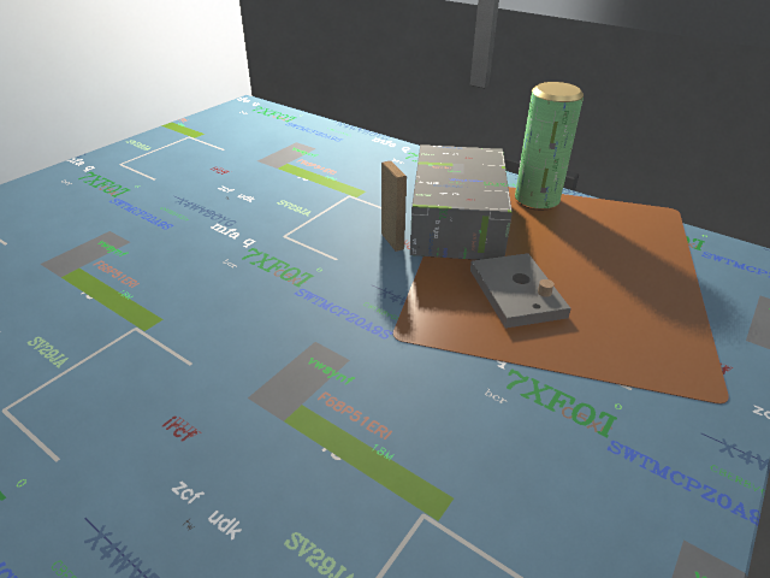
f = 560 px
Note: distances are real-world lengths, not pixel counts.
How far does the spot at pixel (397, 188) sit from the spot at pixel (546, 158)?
185 millimetres
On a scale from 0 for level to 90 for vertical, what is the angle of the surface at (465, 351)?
4 degrees
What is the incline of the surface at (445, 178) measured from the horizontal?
0 degrees
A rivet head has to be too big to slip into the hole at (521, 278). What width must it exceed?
17 millimetres
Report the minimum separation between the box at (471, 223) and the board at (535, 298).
6 millimetres
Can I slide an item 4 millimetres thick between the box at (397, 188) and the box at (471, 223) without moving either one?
Yep
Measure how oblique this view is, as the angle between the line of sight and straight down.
52 degrees
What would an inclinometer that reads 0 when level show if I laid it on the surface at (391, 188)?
90 degrees
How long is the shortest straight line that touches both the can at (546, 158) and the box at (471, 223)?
21 millimetres
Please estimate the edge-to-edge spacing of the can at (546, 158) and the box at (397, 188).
164 millimetres
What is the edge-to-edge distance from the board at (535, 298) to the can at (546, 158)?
108 millimetres
